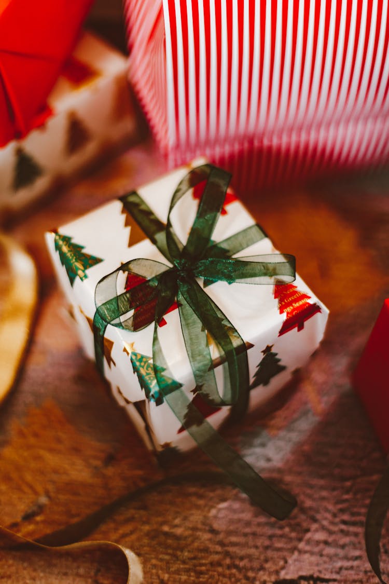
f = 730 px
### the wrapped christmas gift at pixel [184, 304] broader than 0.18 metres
No

